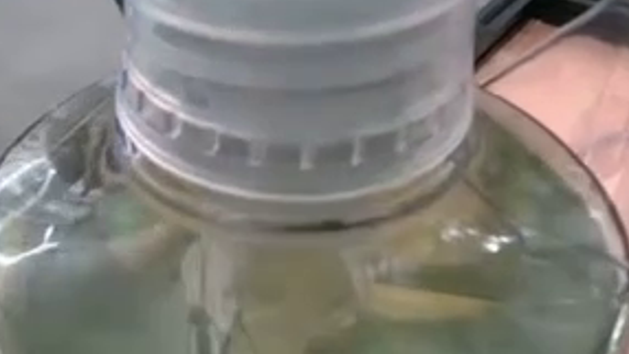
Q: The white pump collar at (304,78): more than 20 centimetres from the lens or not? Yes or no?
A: No
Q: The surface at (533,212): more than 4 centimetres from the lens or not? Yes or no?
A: Yes
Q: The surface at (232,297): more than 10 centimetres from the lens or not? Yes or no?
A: No
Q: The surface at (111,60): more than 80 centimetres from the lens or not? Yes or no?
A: Yes
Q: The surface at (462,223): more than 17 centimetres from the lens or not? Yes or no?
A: No
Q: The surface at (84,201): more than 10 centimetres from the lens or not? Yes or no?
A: No
